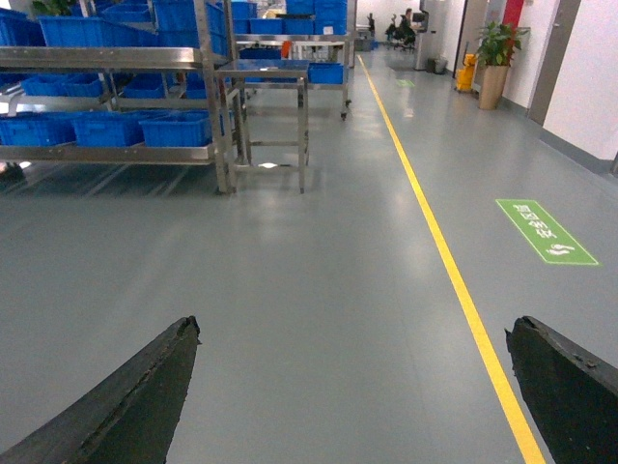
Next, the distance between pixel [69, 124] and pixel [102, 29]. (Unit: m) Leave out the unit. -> 0.695
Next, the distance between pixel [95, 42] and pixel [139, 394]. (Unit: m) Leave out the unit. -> 2.599
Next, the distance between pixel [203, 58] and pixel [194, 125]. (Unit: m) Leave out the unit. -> 0.371
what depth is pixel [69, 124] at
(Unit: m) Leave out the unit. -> 2.472
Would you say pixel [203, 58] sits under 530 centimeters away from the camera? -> yep
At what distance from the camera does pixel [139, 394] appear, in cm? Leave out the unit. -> 7.2
